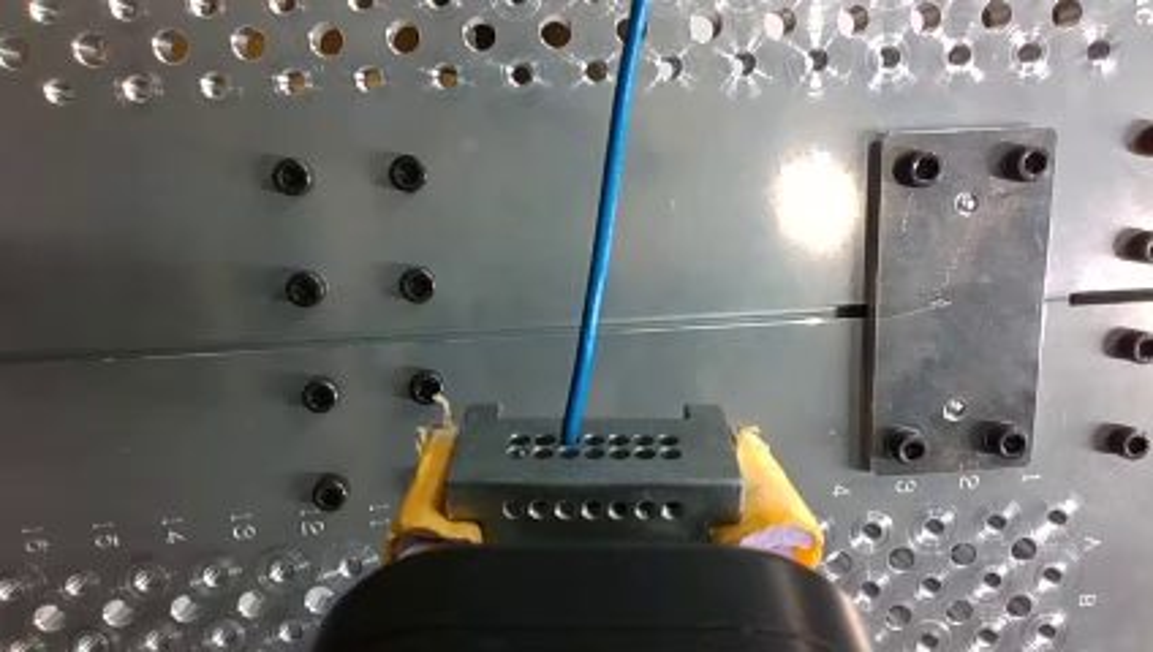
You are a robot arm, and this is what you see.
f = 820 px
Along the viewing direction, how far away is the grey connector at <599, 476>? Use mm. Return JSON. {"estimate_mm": 112}
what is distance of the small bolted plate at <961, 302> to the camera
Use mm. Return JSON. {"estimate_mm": 235}
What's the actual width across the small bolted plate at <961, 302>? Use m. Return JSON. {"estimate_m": 0.051}
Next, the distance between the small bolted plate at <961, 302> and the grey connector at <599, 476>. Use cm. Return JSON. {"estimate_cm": 16.6}
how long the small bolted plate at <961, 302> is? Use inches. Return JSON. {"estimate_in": 3.9}
